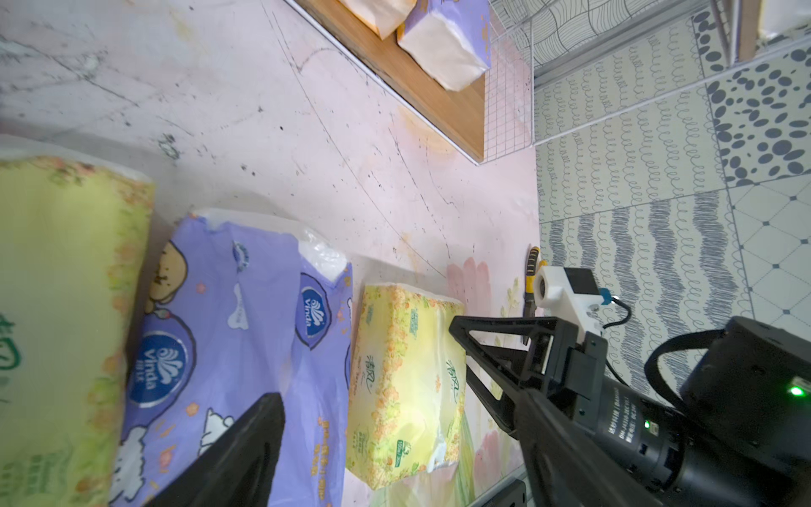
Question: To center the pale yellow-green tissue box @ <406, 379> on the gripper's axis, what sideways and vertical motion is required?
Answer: 5 millimeters to the right, 80 millimeters down

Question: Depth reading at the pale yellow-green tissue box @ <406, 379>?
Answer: 200 millimeters

